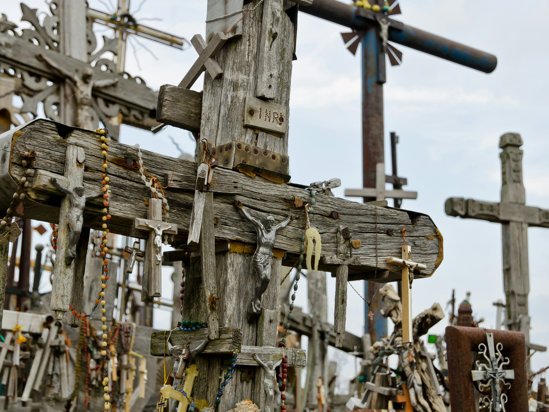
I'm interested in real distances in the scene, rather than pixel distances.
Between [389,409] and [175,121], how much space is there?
547cm

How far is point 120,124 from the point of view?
11.8 metres

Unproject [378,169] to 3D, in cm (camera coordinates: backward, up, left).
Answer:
(-1180, 55, -156)

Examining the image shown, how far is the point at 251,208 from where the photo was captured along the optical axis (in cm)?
419

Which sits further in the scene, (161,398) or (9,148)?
(161,398)

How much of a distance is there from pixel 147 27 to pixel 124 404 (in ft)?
26.8

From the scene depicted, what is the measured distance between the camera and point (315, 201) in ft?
14.7

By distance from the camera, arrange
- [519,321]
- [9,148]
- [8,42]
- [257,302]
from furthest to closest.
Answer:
1. [519,321]
2. [8,42]
3. [257,302]
4. [9,148]

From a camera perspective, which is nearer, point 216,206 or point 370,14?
point 216,206

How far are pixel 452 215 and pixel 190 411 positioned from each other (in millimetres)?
8137

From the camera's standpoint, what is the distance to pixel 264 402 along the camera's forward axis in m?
4.02

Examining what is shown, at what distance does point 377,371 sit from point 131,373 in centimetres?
343

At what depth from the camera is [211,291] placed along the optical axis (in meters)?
3.94

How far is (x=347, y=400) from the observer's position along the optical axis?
13.2 meters

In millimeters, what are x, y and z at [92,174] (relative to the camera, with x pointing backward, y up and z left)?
(-3660, 151, 858)

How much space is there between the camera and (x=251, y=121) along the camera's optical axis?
165 inches

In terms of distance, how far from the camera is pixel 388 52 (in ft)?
42.6

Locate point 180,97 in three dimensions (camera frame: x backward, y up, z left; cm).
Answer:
(-427, 60, 51)

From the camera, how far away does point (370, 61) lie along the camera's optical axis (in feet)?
42.0

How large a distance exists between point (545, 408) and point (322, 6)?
6763mm

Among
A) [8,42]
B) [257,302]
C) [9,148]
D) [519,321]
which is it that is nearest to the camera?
[9,148]

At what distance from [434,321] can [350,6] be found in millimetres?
6044

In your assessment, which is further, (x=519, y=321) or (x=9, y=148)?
(x=519, y=321)
